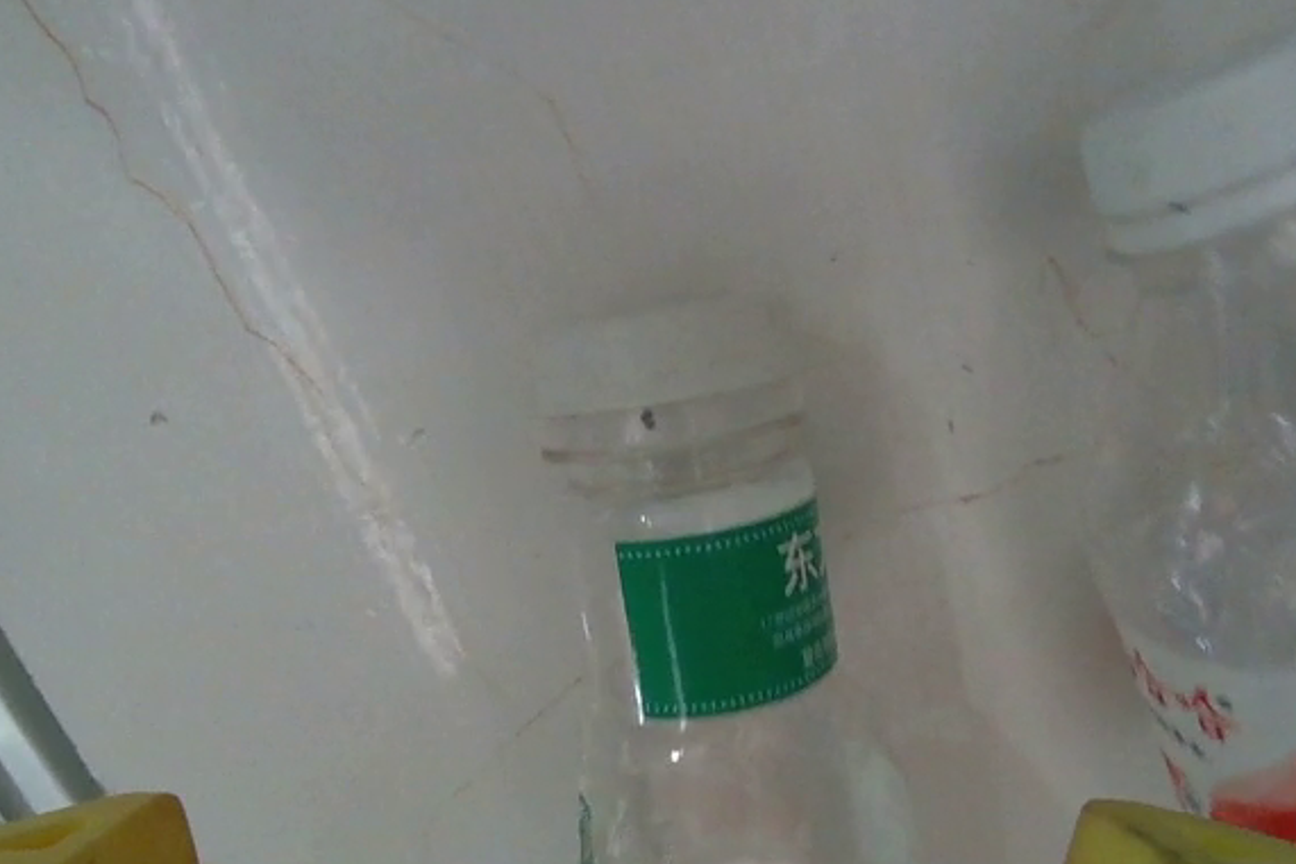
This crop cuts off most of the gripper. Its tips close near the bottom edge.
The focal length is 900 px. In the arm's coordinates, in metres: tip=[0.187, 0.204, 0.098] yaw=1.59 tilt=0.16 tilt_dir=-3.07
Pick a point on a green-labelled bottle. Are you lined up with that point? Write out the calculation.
Green-labelled bottle: pixel (713, 726)
Going straight down, the gripper lands at: (631, 685)
Error right in the image ≈ 0.012 m
Error up in the image ≈ -0.005 m
Image right, in the arm's axes = (cos(yaw), sin(yaw)) = (cos(1.59), sin(1.59)) = (-0.019, 1.000)
Image up, in the arm's axes = (-sin(yaw), cos(yaw)) = (-1.000, -0.019)
Move = error right × image right + error up × image up = 0.012 × (-0.019, 1.000) + (-0.005) × (-1.000, -0.019) = (0.005, 0.012) m
New position = tip + move = (0.187, 0.204) + (0.005, 0.012) = (0.192, 0.216) m
Length of the move = √(0.005² + 0.012²) = 0.013 m
Lined up (within 0.02 m)? 0.013 < 0.02, so yes
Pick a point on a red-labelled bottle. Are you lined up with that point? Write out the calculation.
Red-labelled bottle: pixel (1235, 477)
Going straight down, the gripper lands at: (631, 685)
Error right in the image ≈ 0.108 m
Error up in the image ≈ 0.021 m
Image right, in the arm's axes = (cos(yaw), sin(yaw)) = (cos(1.59), sin(1.59)) = (-0.019, 1.000)
Image up, in the arm's axes = (-sin(yaw), cos(yaw)) = (-1.000, -0.019)
Move = error right × image right + error up × image up = 0.108 × (-0.019, 1.000) + 0.021 × (-1.000, -0.019) = (-0.023, 0.108) m
New position = tip + move = (0.187, 0.204) + (-0.023, 0.108) = (0.164, 0.312) m
Length of the move = √((-0.023)² + 0.108²) = 0.110 m
Lined up (within 0.02 m)? 0.110 ≥ 0.02, so no
